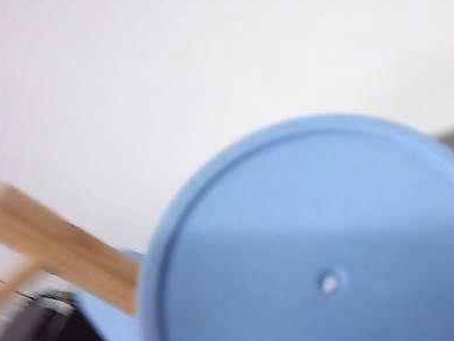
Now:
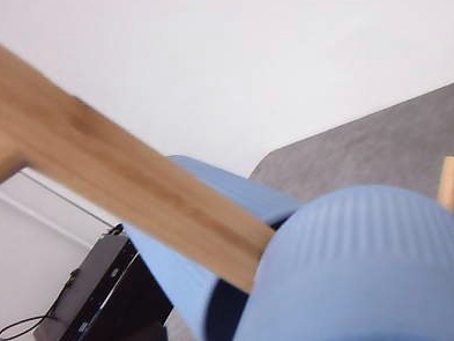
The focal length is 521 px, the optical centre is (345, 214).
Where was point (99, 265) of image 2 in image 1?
[17, 339]
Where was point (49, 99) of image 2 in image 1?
[64, 230]
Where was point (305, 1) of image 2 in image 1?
[227, 105]
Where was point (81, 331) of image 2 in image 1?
out of view
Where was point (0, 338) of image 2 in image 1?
out of view
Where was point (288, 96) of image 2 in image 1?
hidden
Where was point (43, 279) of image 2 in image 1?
out of view
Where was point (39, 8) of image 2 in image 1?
out of view
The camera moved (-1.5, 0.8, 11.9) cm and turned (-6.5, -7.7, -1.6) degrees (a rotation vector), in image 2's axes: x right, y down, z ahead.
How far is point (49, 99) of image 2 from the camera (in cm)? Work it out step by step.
Same point in image 1: (64, 230)
Lens distortion: small
With the camera's turn undone = (64, 230) rotated by (6.5, 7.7, 1.6) degrees = (148, 165)
Parallax in x = 148 − 49 = 99 px
Pixels from centre = 148 − 345 = -197 px
Depth = (focal length × move right − pixels from centre × move ahead) ÷ parallax = (521 × (-1.5) − (-197) × 11.9) ÷ 99 = (-781.5 − (-2344.3)) ÷ 99 = 1562.8 ÷ 99 = 15.8 cm
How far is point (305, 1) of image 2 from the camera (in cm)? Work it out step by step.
Same point in image 1: (227, 105)
Lens distortion: small
With the camera's turn undone = (227, 105) rotated by (6.5, 7.7, 1.6) degrees = (300, 42)
Parallax in y = 42 − 1 = 41 px
Pixels from centre = 42 − 214 = -172 px
Depth = (focal length × move down − pixels from centre × move ahead) ÷ parallax = (521 × 0.8 − (-172) × 11.9) ÷ 41 = (416.8 − (-2046.8)) ÷ 41 = 2463.6 ÷ 41 = 60.1 cm
